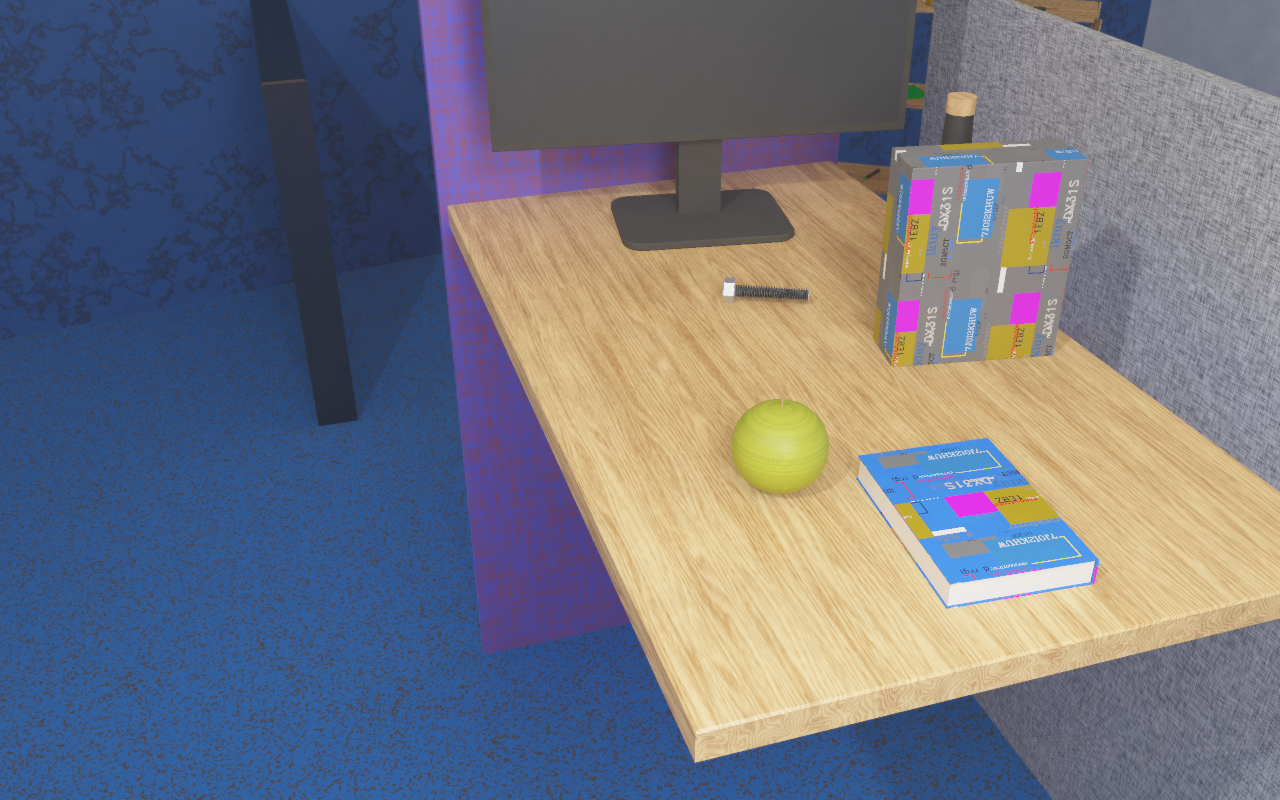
Can you tell how far the bolt at (760,292) is from the camera?
1.34 meters
In this photo, does the point at (499,140) lie less than 2 meters from the point the shot was taken from?
yes
Please tell me whether the book at (974,523) or the monitor at (693,92) is farther from the camera.
the monitor
Okay, the box at (976,250) versus the point at (865,57): which one's closer to the camera?
the box at (976,250)
Checking: how far is the point at (869,267) from my camera right now?
1.43 meters
What's the distance from my viewpoint to the point at (620,227)?
1.52 meters
What's the distance between the bolt at (760,292) and the point at (989,571)?
0.53 meters
